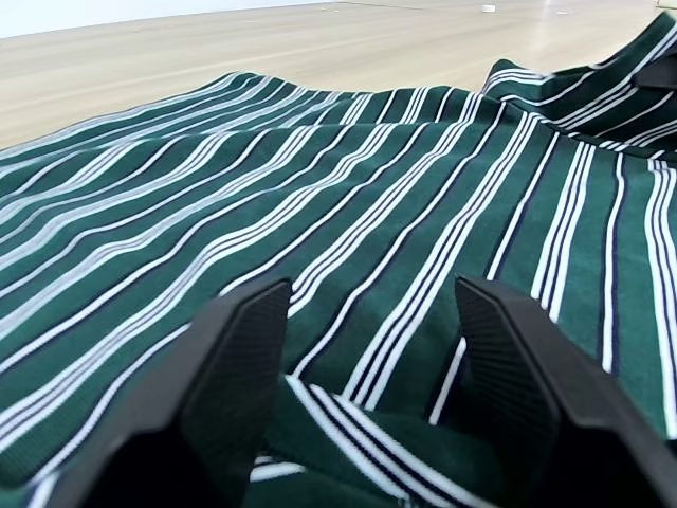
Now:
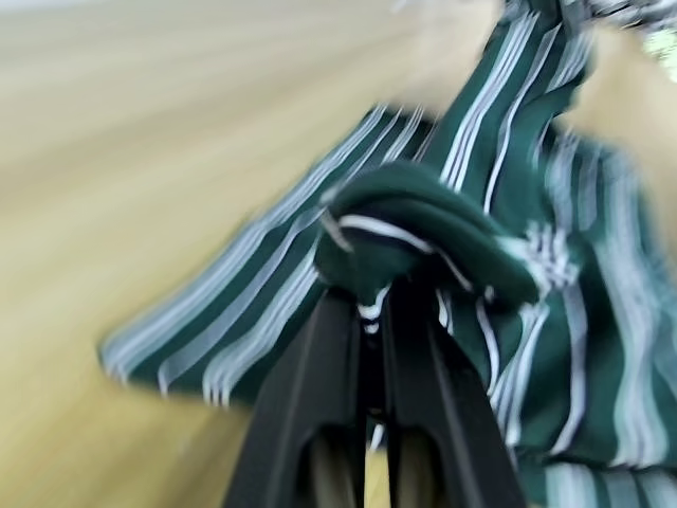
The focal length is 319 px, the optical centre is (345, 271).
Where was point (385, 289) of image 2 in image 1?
moved
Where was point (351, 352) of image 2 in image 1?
on the gripper
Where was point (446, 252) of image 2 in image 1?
moved
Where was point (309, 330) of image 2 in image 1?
on the gripper
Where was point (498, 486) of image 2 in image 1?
on the gripper
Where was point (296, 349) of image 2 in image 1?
on the gripper
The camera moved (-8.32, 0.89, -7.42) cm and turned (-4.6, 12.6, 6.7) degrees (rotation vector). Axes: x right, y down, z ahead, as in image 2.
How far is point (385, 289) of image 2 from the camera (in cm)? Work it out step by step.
Same point in image 1: it moved, so can't triangulate
Depth by eye ≈ 6.9 cm
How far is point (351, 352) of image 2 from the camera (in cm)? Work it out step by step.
Same point in image 1: it moves with the camera, so can't triangulate
Depth by eye ≈ 6.1 cm
